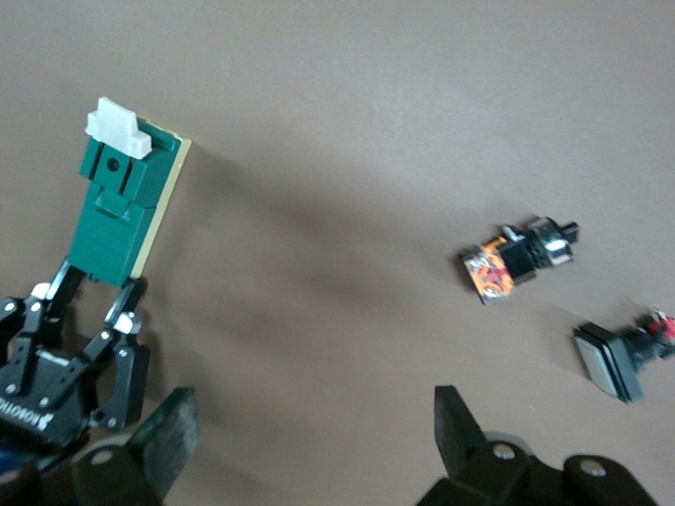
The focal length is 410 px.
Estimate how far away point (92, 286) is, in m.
0.33
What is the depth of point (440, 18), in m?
0.27
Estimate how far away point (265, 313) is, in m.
0.33
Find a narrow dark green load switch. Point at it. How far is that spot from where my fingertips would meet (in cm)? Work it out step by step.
Where the fingertips would meet: at (313, 402), depth ≈ 16.4 cm
Narrow dark green load switch: at (134, 158), depth ≈ 25.8 cm
Forward = object depth − fingertip depth = 25.8 − 16.4 = 9.4 cm
Right of the fingertips ≈ -12.0 cm
Down from the fingertips ≈ -12.1 cm
Total distance = √(forward² + right² + down²) = √(9.4² + (-12.0)² + (-12.1)²) = 19.5 cm
